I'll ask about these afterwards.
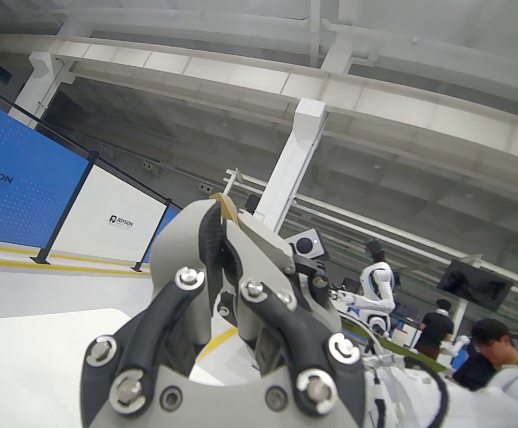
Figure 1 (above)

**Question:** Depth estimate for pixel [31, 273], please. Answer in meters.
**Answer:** Pixel [31, 273] sits about 1.68 m away.

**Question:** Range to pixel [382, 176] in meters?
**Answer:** Maybe 8.37 m.

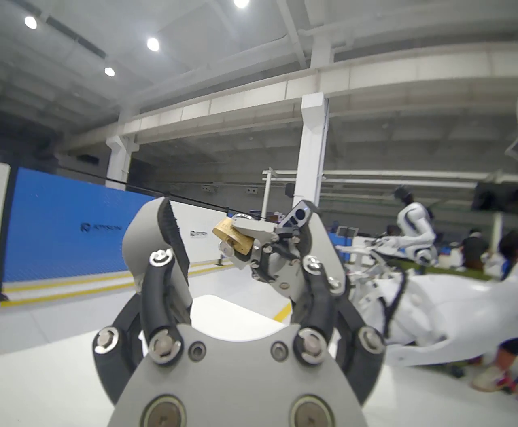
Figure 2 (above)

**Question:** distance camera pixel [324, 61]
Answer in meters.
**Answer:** It's about 5.77 m away.

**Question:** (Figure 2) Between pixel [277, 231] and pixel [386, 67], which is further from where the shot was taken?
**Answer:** Pixel [386, 67] sits farther back.

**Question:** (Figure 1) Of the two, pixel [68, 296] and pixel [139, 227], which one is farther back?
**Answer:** Pixel [139, 227] is the farther one.

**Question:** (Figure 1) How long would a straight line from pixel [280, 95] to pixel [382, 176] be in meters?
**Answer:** About 4.23 m.

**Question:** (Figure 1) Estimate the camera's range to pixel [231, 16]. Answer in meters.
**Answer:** Somewhere near 6.57 m.

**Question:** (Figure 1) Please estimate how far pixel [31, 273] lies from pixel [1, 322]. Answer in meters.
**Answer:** Approximately 1.90 m.

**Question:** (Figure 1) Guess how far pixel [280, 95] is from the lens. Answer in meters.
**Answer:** Its depth is about 6.73 m.

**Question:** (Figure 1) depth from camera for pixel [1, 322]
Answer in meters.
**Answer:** I'd say 0.35 m.

